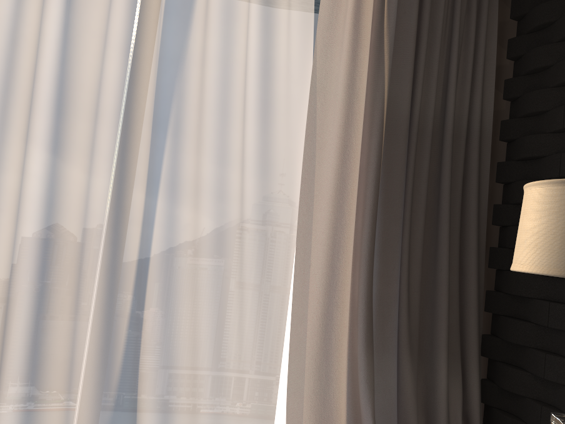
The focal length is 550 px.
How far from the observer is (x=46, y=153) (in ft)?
6.03

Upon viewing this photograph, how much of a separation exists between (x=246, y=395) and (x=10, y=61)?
4.50ft

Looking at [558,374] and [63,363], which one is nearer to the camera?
[63,363]

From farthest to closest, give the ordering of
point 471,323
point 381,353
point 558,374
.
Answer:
1. point 471,323
2. point 381,353
3. point 558,374

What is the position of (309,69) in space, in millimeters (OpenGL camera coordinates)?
(110, 576, -2208)

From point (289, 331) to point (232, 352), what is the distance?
0.24 m

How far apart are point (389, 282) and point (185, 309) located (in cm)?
82

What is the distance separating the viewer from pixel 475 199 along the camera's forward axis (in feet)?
8.11

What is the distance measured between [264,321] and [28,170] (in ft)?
3.14

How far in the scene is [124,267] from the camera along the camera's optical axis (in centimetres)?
186

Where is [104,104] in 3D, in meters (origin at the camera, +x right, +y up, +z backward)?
(-0.59, 0.36, -1.91)

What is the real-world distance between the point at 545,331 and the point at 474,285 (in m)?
0.39

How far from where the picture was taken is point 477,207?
247 cm

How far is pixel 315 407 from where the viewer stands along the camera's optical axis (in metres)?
2.18

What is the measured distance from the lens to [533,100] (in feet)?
7.46

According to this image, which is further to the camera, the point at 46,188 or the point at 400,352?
the point at 400,352

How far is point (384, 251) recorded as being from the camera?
228 cm

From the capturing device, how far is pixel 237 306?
81.5 inches

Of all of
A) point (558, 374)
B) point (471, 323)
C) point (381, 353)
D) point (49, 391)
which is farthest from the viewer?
point (471, 323)

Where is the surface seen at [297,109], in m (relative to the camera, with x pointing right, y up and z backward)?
(0.06, 0.41, -2.19)

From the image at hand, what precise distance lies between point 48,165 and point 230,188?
58 cm

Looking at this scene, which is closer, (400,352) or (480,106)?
(400,352)

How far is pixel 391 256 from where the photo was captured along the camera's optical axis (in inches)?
89.4
